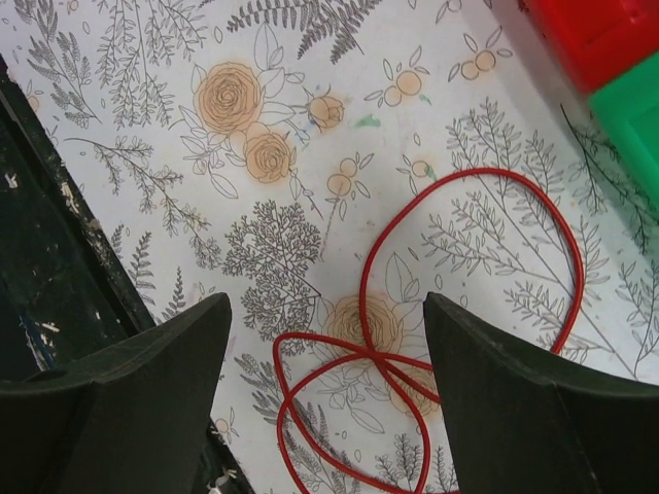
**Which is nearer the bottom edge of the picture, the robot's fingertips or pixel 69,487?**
pixel 69,487

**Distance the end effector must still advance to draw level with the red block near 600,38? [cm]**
7.2 centimetres

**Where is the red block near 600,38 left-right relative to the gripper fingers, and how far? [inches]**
right: 3.9 inches

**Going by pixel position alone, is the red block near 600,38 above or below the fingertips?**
above

